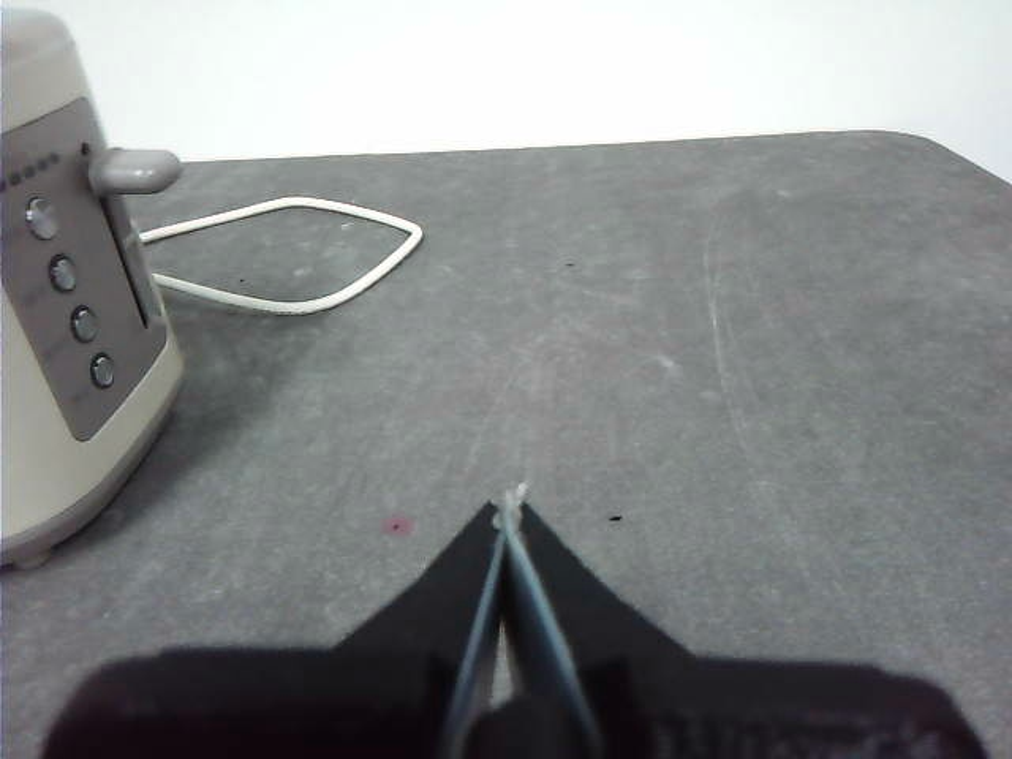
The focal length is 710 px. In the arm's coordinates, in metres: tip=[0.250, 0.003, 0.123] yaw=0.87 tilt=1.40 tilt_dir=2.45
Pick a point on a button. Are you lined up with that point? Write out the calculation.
Button: at (40, 214)
Where the gripper would land, going straight down: below the image
Gap right in the image ≈ -0.164 m
Gap up in the image ≈ 0.137 m
Image right, in the arm's axes = (cos(yaw), sin(yaw)) = (cos(0.87), sin(0.87)) = (0.645, 0.764)
Image up, in the arm's axes = (-sin(yaw), cos(yaw)) = (-0.764, 0.645)
Move = gap right · image right + gap up · image up = -0.164 · (0.645, 0.764) + 0.137 · (-0.764, 0.645) = (-0.210, -0.037) m
New position = tip + move = (0.250, 0.003) + (-0.210, -0.037) = (0.040, -0.034) m
Length of the move = √((-0.210)² + (-0.037)²) = 0.213 m
Lined up (within 0.02 m)? 0.213 ≥ 0.02, so no
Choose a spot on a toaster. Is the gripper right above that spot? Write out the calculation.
Toaster: at (92, 364)
Where the gripper would land, going straight down: below the image
Gap right in the image ≈ -0.164 m
Gap up in the image ≈ 0.135 m
Image right, in the arm's axes = (cos(yaw), sin(yaw)) = (cos(0.87), sin(0.87)) = (0.645, 0.764)
Image up, in the arm's axes = (-sin(yaw), cos(yaw)) = (-0.764, 0.645)
Move = gap right · image right + gap up · image up = -0.164 · (0.645, 0.764) + 0.135 · (-0.764, 0.645) = (-0.209, -0.038) m
New position = tip + move = (0.250, 0.003) + (-0.209, -0.038) = (0.041, -0.035) m
Length of the move = √((-0.209)² + (-0.038)²) = 0.212 m
Lined up (within 0.02 m)? 0.212 ≥ 0.02, so no
